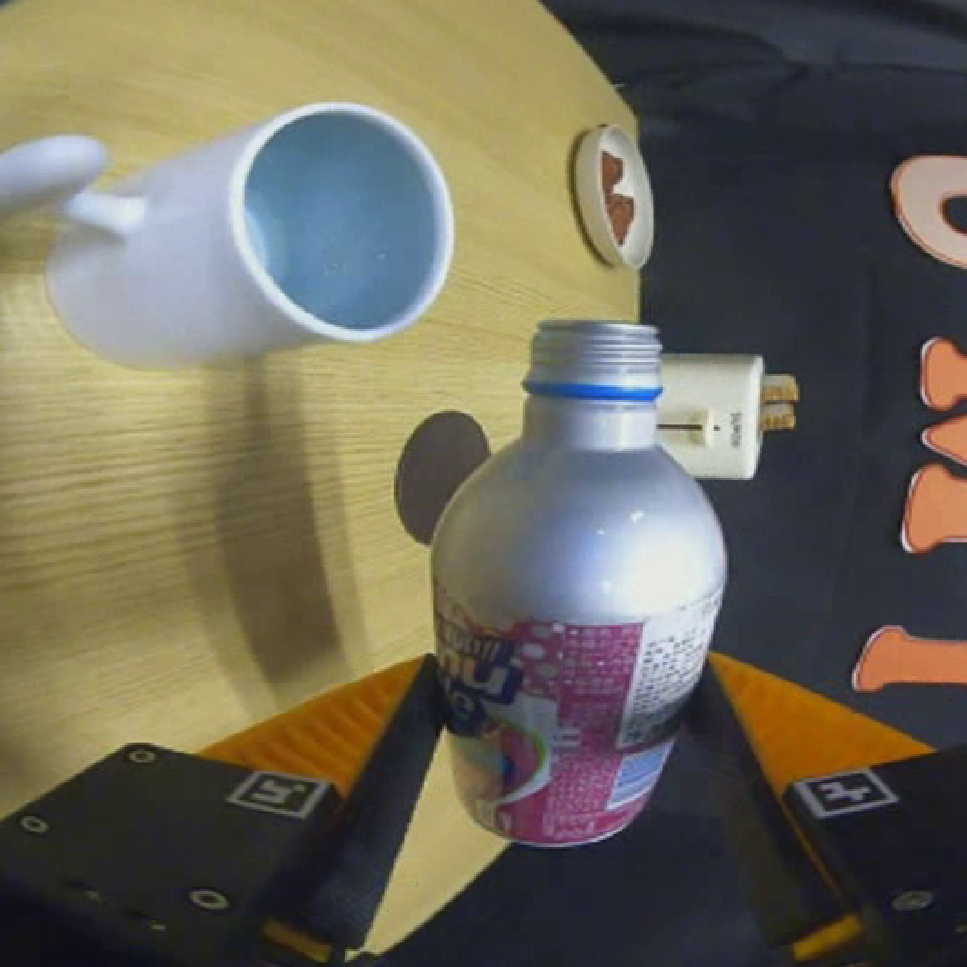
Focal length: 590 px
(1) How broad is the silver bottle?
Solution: 6.2 cm
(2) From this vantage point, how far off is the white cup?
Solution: 10.2 cm
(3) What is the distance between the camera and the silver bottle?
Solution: 10.5 cm
